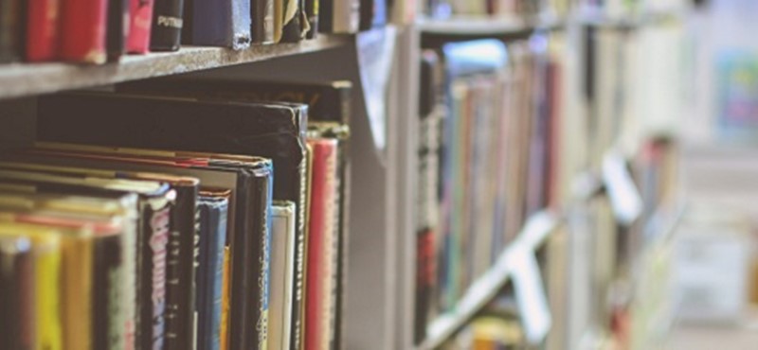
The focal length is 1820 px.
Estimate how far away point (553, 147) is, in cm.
212.2
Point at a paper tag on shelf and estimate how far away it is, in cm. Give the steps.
Pixel: (376, 77)
Endpoints: (376, 29), (377, 148)
Span in pixels = √((377 - 376)² + (148 - 29)²) = 119 px
True span ≈ 9.4 cm
Depth = focal length · true span / span in pixels = 1820 · 9.4 / 119 = 143.8 cm
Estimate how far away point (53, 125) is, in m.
1.23
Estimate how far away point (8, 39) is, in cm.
97.3
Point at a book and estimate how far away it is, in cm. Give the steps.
Pixel: (427, 189)
Endpoints: (419, 342), (430, 50)
Span in pixels = √((430 - 419)² + (342 - 50)²) = 292 px
True span ≈ 25.3 cm
Depth = focal length · true span / span in pixels = 1820 · 25.3 / 292 = 157.7 cm
